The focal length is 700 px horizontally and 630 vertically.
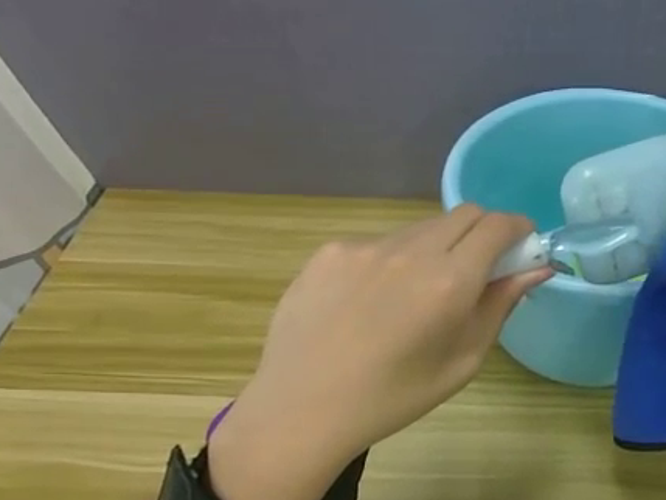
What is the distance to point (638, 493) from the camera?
45.0 cm

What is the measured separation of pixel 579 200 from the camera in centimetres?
29.3

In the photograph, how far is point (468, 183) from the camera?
0.466 metres

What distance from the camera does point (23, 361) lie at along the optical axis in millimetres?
644

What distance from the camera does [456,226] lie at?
11.25 inches

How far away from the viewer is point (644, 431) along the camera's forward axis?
0.377 meters

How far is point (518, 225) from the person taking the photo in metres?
0.281

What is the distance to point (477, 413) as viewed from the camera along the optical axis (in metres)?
0.528

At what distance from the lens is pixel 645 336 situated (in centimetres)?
35.7
